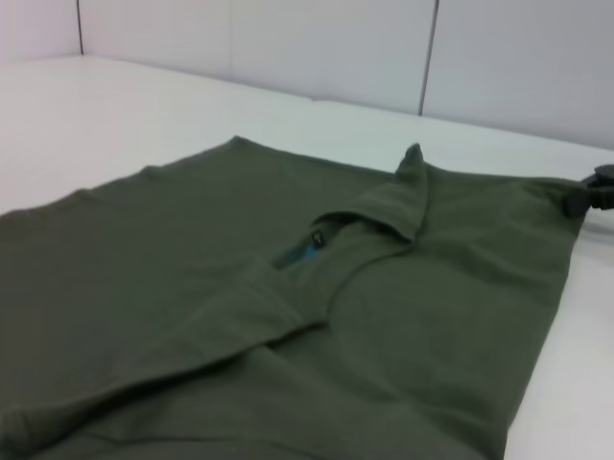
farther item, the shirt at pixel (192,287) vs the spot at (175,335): the shirt at pixel (192,287)
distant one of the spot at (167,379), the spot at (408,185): the spot at (408,185)
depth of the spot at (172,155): 69 centimetres
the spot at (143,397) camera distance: 30 centimetres
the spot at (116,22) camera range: 122 centimetres
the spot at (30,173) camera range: 61 centimetres
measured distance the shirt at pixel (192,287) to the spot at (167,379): 10 centimetres
